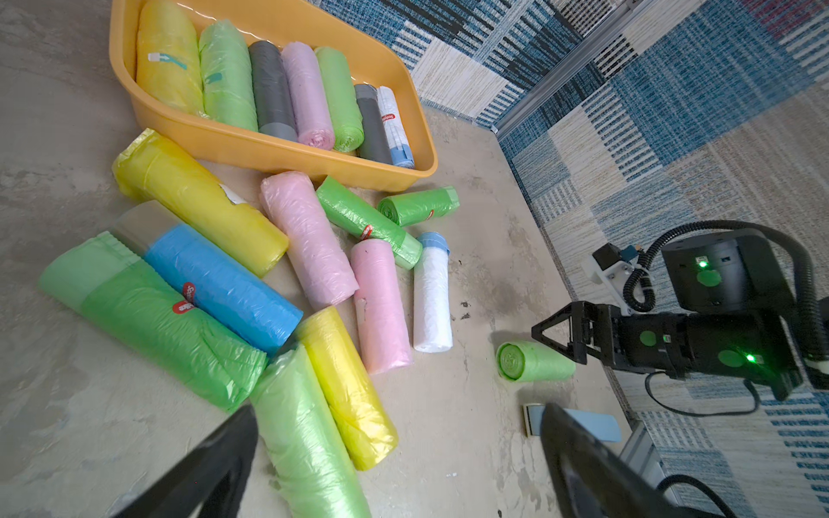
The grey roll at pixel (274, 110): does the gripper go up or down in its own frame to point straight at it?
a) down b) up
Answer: b
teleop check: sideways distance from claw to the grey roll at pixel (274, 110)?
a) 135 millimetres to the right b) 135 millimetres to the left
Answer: b
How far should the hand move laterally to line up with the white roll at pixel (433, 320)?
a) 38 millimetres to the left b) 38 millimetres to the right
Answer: b
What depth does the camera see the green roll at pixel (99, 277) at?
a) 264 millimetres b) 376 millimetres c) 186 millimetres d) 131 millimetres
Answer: c
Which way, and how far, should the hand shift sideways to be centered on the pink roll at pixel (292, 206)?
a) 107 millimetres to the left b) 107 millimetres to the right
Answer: a
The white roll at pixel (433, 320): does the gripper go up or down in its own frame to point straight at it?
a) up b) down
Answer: b
